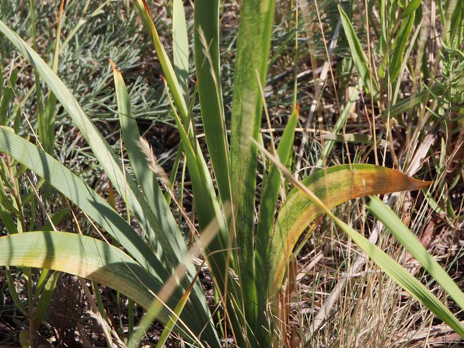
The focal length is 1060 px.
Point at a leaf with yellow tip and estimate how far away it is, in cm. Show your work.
Pixel: (330, 197)
Opposite edges: (268, 257), (391, 168)
Apparent size = √((391 - 268)² + (257 - 168)²) = 152 px
True size ≈ 6.7 cm
Distance = focal length · true size / apparent size = 1060 · 6.7 / 152 = 46.7 cm
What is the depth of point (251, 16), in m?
0.456
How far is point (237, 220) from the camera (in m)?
0.519
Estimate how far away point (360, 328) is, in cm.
52.9
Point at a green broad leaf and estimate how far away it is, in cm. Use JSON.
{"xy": [255, 60], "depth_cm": 46.8}
